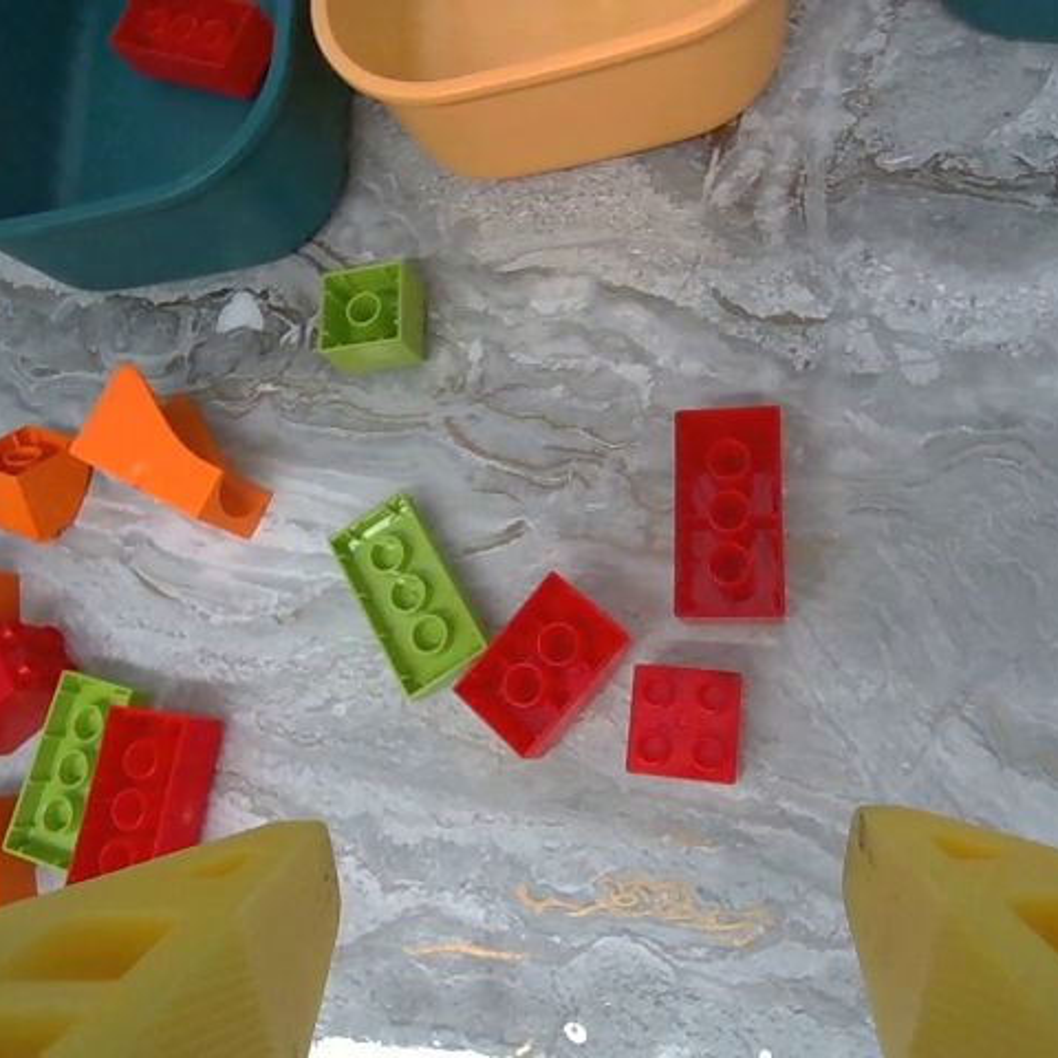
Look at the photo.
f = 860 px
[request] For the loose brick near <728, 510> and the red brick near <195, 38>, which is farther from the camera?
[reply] My answer is the red brick.
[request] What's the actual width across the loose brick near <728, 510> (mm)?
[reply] Maybe 32 mm.
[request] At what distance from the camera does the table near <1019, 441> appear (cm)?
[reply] 26.1 cm or so.
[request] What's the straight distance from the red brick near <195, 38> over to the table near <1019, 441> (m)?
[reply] roughly 0.356 m
